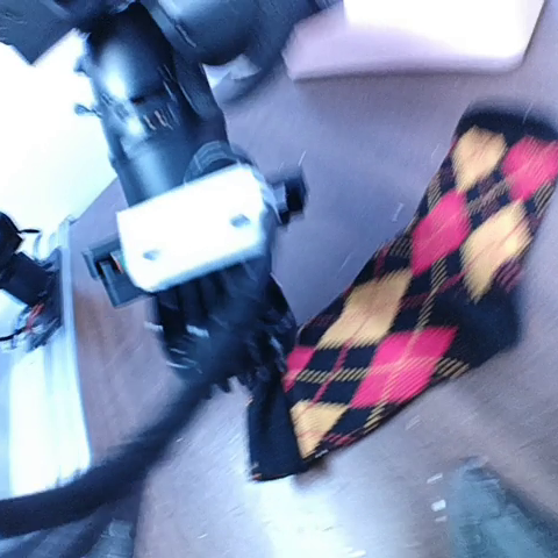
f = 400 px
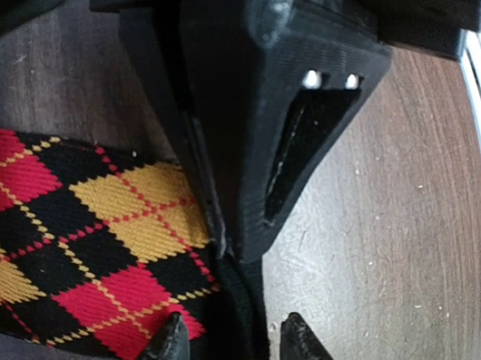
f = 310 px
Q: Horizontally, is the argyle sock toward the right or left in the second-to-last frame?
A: Right
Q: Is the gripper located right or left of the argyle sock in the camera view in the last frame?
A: Right
